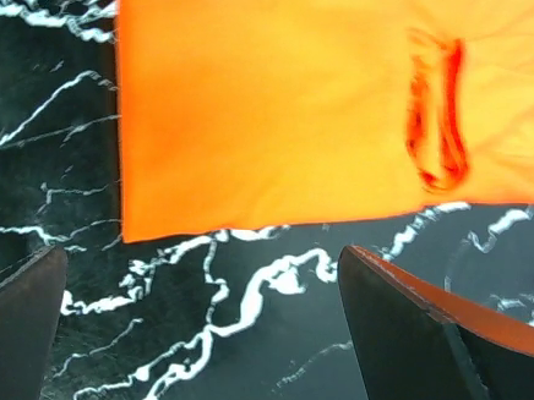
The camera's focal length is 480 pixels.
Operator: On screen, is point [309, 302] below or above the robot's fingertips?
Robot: Below.
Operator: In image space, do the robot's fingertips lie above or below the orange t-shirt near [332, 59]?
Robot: Below.
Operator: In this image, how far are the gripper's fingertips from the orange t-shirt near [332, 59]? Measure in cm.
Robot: 18.1 centimeters.
